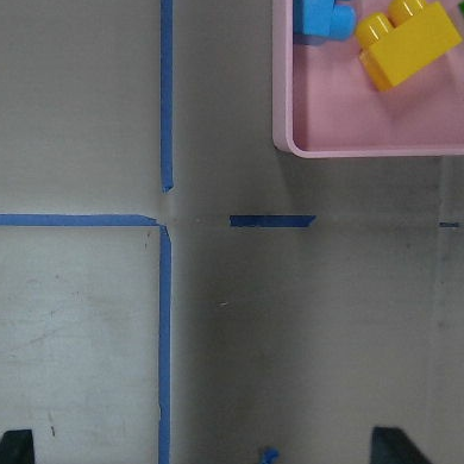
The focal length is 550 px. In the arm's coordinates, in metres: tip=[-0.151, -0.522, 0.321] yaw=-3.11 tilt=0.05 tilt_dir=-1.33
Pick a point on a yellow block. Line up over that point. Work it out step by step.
Yellow block: pixel (403, 43)
Going straight down, the gripper lands at: (183, 277)
Error right in the image: about 0.174 m
Error up in the image: about 0.186 m
Image right, in the arm's axes = (cos(yaw), sin(yaw)) = (cos(-3.11), sin(-3.11)) = (-1.000, -0.032)
Image up, in the arm's axes = (-sin(yaw), cos(yaw)) = (0.032, -1.000)
Move = error right * image right + error up * image up = 0.174 * (-1.000, -0.032) + 0.186 * (0.032, -1.000) = (-0.168, -0.192) m
Target = tip + move = (-0.151, -0.522) + (-0.168, -0.192) = (-0.319, -0.714) m
Distance to move = sqrt((-0.168)^2 + (-0.192)^2) = 0.255 m
Lined up already (within 0.02 m)? 0.255 >= 0.02, so no
